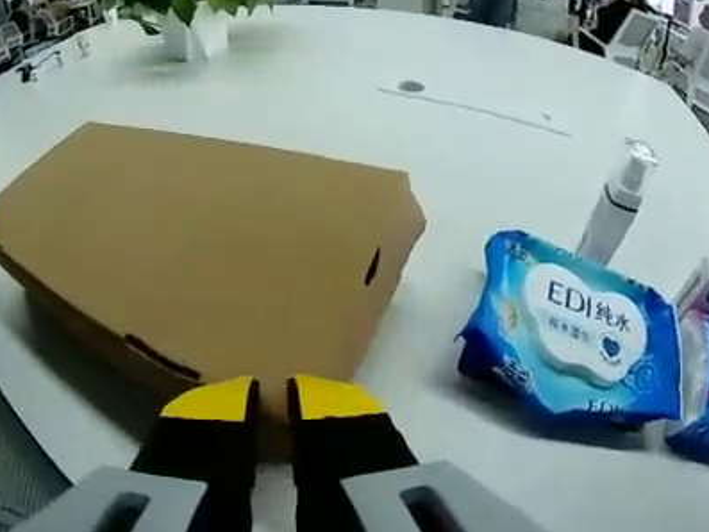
Find the distance between pixel (145, 332) and the camera. Use mm. Number only.
Answer:
139
I need the actual distance from pixel (15, 149) to pixel (456, 397), not the on-screen one. Use mm. Number only.
Answer:
733
Please compare pixel (490, 15) and pixel (200, 182) and say which is nearer to the camera.
Answer:
pixel (200, 182)
Please determine whether pixel (456, 397) is closer to the camera than pixel (318, 243).
Answer:
No.
